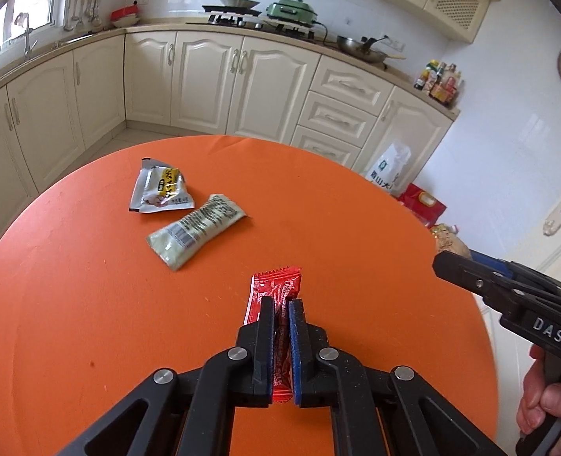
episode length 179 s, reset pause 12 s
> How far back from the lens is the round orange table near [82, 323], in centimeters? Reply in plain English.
About 12.0 centimetres from the camera.
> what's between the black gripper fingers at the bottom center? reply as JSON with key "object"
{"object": "red wrapper"}
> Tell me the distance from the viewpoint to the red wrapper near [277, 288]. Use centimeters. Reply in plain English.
Looks like 13.8 centimetres.
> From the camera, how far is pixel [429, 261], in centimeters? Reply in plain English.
Roughly 25.5 centimetres from the viewpoint.
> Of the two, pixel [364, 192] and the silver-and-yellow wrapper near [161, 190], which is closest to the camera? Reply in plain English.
The silver-and-yellow wrapper near [161, 190] is in front.
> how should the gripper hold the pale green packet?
Gently, without crushing it
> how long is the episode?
The episode is 179 s long.
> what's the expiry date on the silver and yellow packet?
I can't tell the expiry date from this photo.
